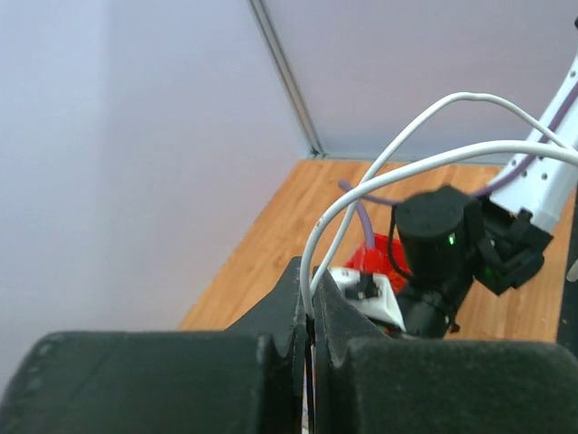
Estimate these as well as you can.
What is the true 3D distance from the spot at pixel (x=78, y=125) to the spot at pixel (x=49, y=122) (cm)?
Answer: 4.5 centimetres.
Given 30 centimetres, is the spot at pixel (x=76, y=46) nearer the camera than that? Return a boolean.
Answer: False
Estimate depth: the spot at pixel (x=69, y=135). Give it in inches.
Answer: 26.4 inches.
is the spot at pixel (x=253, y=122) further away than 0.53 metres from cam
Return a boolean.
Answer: True
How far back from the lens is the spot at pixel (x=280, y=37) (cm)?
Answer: 99.5 centimetres.
